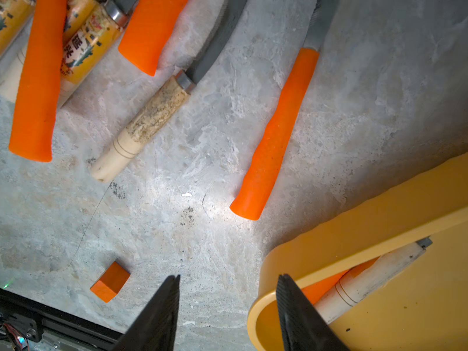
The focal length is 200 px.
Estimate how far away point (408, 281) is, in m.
0.204
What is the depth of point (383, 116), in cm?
16.1
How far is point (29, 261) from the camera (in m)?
0.305
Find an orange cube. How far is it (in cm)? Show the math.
Location: (106, 287)
Edges: (102, 275), (119, 290)
Apparent span = √((119 - 102)² + (290 - 275)²) = 23 px
Physical span ≈ 2.9 cm
Depth = focal length · physical span / apparent span = 200 · 2.9 / 23 = 25.2 cm
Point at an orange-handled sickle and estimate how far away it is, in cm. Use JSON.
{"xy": [40, 78], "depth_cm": 14.9}
